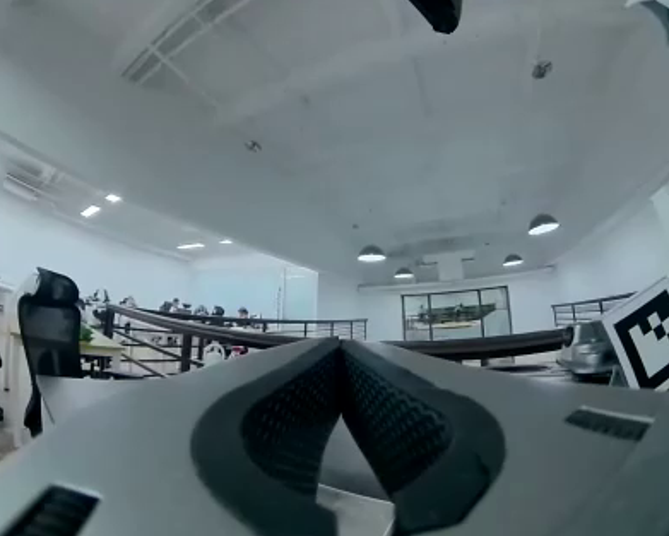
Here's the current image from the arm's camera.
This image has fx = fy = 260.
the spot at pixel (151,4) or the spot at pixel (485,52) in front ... spot at pixel (151,4)
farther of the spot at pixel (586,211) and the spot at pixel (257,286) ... spot at pixel (257,286)
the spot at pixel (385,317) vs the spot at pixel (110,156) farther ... spot at pixel (385,317)
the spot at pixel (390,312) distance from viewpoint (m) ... 7.51
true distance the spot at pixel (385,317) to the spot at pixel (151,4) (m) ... 7.88
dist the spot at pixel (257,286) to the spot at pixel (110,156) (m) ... 4.79
